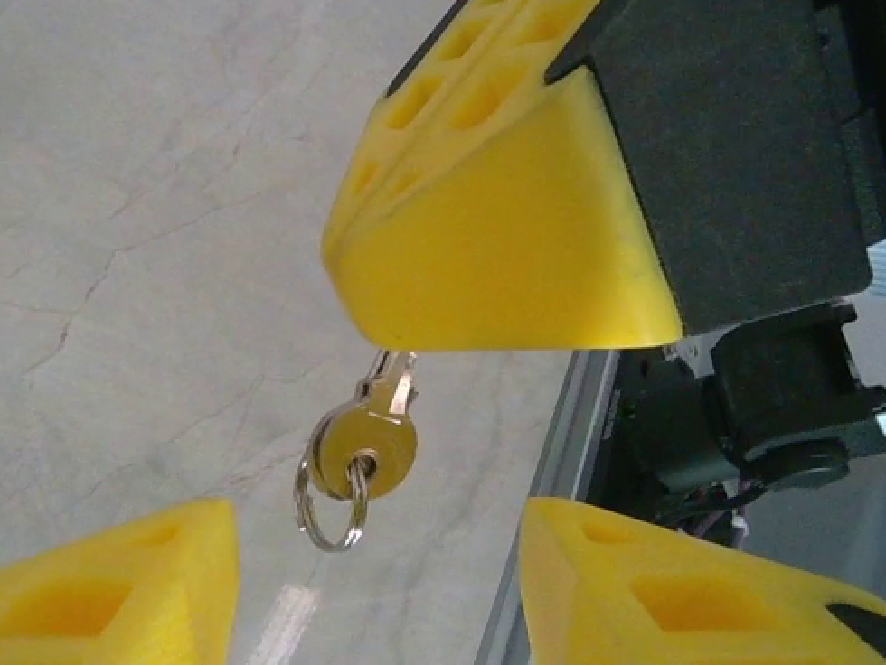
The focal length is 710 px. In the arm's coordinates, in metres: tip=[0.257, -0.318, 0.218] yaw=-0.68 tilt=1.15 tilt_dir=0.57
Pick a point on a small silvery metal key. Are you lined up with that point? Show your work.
Small silvery metal key: at (360, 447)
Where the gripper would land if lowered vertically: (20, 659)
Gap right in the image ≈ -0.004 m
Gap up in the image ≈ 0.011 m
Image right, in the arm's axes = (cos(yaw), sin(yaw)) = (cos(-0.68), sin(-0.68)) = (0.778, -0.629)
Image up, in the arm's axes = (-sin(yaw), cos(yaw)) = (0.629, 0.778)
Move = gap right × image right + gap up × image up = -0.004 × (0.778, -0.629) + 0.011 × (0.629, 0.778) = (0.004, 0.011) m
Target = tip + move = (0.257, -0.318) + (0.004, 0.011) = (0.261, -0.307) m
Length of the move = √(0.004² + 0.011²) = 0.012 m
Lined up (within 0.02 m)? 0.012 < 0.02, so yes
